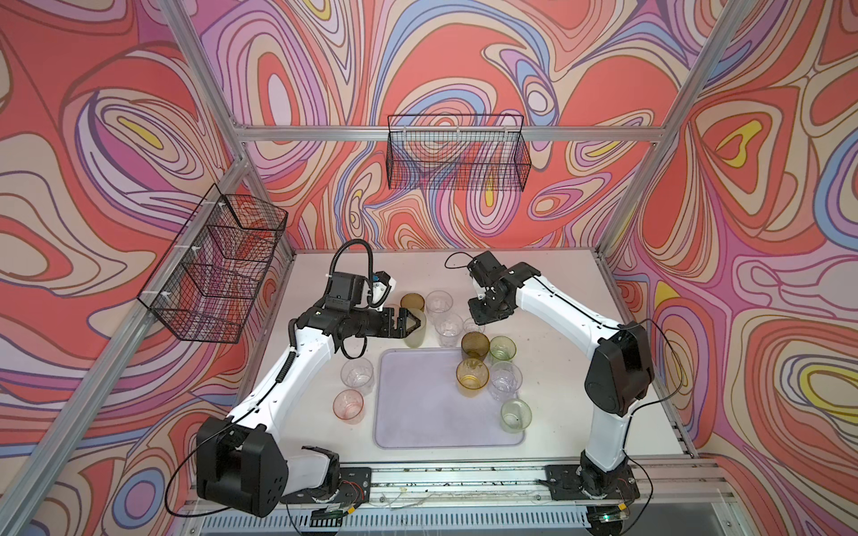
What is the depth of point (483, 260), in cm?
71.7
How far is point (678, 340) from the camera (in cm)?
89.1
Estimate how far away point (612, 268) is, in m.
1.225
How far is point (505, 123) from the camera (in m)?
0.919
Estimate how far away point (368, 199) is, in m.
1.101
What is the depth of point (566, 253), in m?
1.243
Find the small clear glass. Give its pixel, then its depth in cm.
(485, 414), 85.9 cm
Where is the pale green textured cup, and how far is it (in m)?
(516, 413), 0.847 m
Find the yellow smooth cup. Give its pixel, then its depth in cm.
(472, 374), 91.6 cm
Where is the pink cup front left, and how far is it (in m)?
(348, 405), 0.860 m
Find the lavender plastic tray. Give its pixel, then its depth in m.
(420, 402), 0.870 m
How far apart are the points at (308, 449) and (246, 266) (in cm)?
55.7
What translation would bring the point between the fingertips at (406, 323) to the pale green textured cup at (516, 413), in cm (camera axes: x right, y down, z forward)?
28.1, 24.0, 4.4
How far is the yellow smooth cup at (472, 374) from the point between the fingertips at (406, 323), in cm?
26.2
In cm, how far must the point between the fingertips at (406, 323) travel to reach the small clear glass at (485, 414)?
32.3
